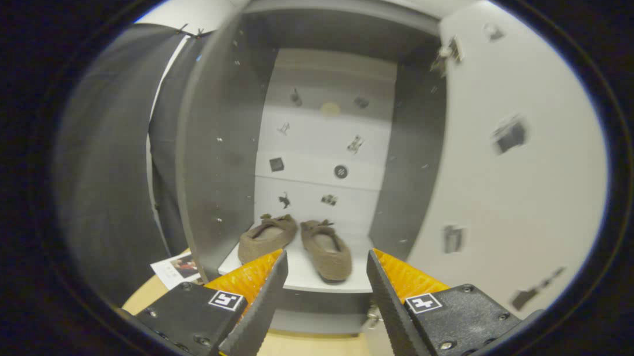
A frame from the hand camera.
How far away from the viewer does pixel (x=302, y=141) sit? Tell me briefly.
Its depth is about 19.1 inches.
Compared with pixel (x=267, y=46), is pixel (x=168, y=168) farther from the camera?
yes
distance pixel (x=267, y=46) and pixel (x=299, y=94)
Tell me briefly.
My estimate is 7.4 inches.
